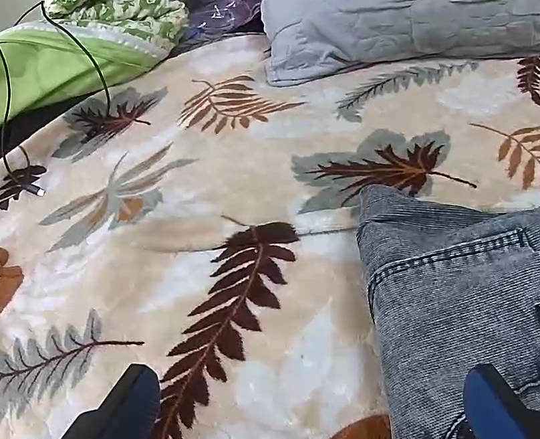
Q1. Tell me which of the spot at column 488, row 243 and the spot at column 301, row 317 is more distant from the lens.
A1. The spot at column 301, row 317.

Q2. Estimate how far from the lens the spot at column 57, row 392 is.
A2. Approximately 9.0 inches.

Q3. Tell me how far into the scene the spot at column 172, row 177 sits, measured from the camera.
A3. Approximately 15.1 inches.

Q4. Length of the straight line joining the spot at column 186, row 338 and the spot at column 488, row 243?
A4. Approximately 7.4 inches.

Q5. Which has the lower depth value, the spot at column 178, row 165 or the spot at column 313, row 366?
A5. The spot at column 313, row 366.

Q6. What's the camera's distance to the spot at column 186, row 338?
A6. Approximately 9.7 inches.

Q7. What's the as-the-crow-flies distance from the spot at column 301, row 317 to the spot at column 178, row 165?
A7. Approximately 8.6 inches.

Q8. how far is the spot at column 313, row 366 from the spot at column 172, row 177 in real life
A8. Approximately 9.3 inches.

